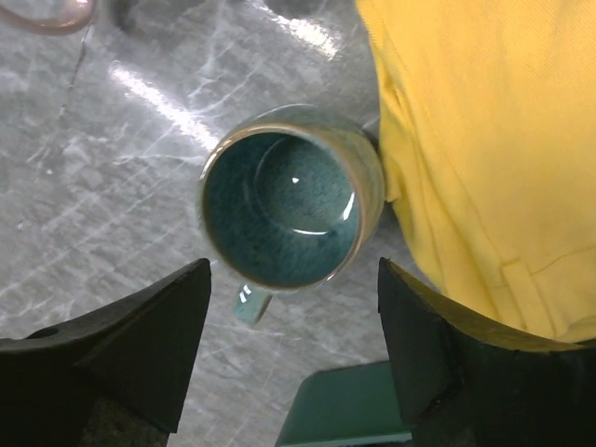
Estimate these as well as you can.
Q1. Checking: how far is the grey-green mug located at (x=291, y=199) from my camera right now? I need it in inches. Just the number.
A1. 10.5

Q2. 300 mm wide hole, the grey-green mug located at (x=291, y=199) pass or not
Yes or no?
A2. yes

